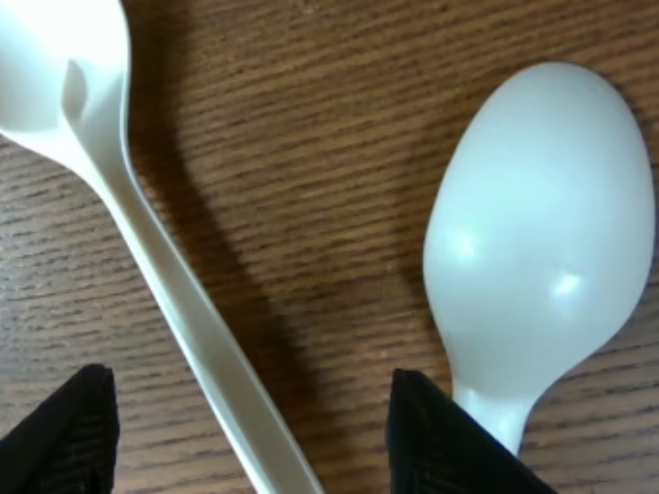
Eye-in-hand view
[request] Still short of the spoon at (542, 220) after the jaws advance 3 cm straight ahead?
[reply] No
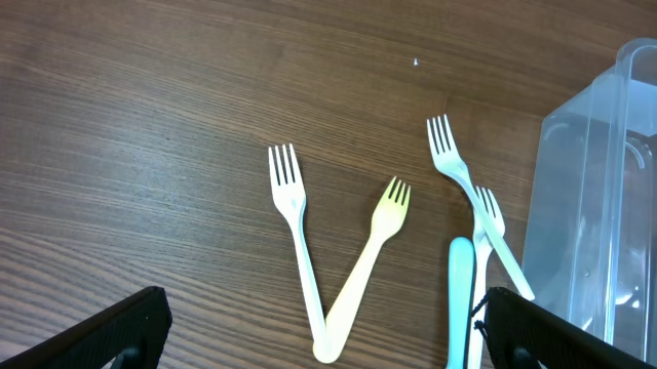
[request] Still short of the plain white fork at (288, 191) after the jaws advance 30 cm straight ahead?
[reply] No
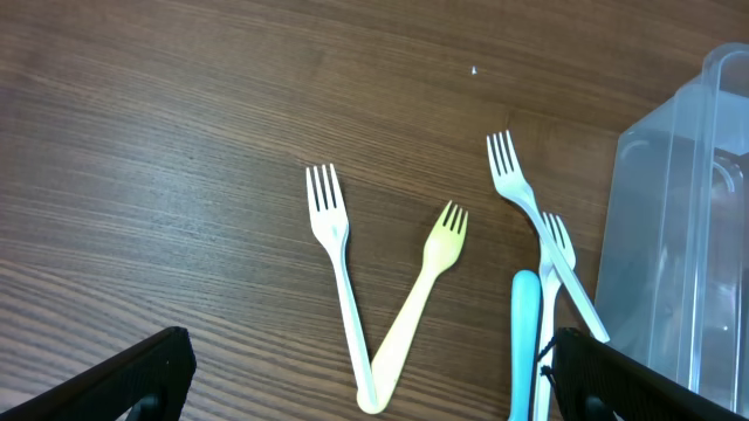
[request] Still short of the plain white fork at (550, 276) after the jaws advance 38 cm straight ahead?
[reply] No
